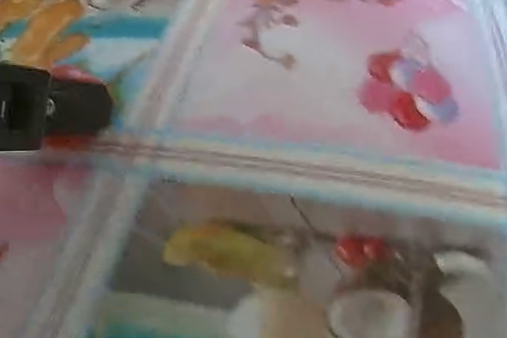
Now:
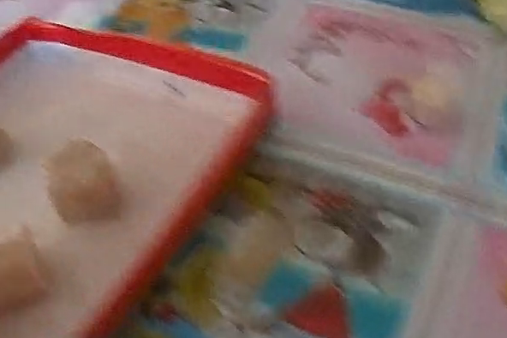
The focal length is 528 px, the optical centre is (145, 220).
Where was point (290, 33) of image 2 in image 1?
out of view
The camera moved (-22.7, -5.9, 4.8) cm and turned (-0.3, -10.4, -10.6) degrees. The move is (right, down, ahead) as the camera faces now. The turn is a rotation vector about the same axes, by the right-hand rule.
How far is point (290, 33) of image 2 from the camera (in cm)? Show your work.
Match in image 1: out of view, so can't triangulate
Estimated depth ≈ 31.3 cm
